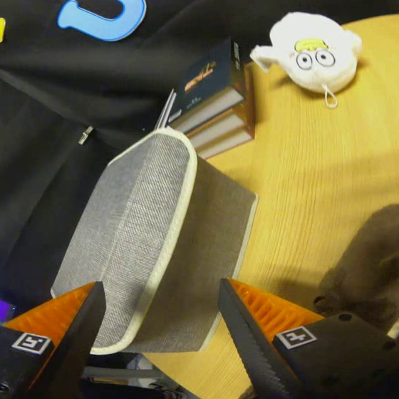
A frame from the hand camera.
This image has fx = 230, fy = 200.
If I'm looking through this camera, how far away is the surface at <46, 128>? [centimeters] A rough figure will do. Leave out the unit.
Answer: 97
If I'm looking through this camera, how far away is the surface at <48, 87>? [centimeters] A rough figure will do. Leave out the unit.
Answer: 85
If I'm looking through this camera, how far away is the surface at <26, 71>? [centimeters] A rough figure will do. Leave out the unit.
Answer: 74
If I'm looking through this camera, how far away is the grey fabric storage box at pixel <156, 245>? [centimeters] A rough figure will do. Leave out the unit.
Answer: 20
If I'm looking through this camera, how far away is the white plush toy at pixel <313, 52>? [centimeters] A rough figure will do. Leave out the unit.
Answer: 24
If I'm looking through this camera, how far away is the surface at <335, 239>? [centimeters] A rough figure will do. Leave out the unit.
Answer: 22
